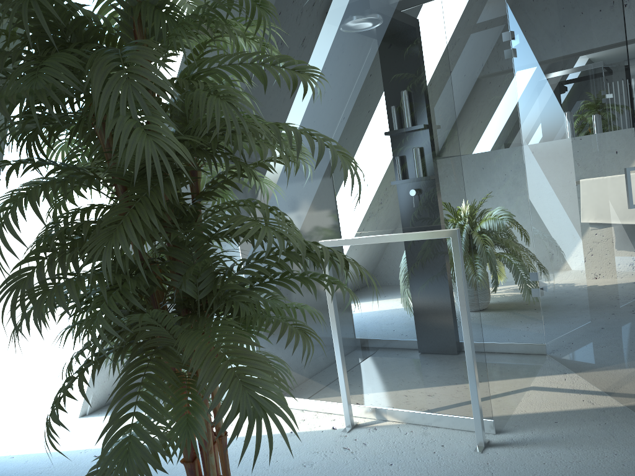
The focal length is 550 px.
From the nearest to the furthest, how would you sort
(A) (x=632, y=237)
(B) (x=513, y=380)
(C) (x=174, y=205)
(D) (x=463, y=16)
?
(C) (x=174, y=205) < (A) (x=632, y=237) < (B) (x=513, y=380) < (D) (x=463, y=16)

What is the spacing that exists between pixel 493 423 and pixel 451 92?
1.33 m

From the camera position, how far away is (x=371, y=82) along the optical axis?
231 centimetres

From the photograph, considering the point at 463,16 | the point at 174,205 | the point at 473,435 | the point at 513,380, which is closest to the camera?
the point at 174,205

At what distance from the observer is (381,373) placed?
2489 millimetres

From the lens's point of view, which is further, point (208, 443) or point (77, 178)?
point (208, 443)

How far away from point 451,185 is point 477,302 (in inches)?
18.8

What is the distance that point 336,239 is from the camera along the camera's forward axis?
237cm

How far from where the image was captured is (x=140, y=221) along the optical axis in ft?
3.69

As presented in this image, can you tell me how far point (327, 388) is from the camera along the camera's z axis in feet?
8.76

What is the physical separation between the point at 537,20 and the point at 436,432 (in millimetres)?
1941

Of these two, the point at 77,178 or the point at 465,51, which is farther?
the point at 465,51

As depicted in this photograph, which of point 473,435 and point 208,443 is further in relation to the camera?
point 473,435

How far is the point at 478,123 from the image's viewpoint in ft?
10.1

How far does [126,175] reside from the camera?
48.8 inches

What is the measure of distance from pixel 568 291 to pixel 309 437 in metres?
1.42

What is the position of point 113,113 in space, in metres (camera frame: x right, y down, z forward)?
(-0.37, -0.23, 1.00)

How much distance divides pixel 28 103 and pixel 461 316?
161 centimetres

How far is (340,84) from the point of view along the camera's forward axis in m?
2.39

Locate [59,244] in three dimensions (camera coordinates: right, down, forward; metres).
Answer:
(-0.55, 0.01, 1.17)

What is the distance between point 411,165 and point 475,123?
1.03 m

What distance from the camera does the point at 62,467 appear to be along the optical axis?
252cm

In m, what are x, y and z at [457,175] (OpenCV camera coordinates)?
(0.55, -0.25, 2.16)
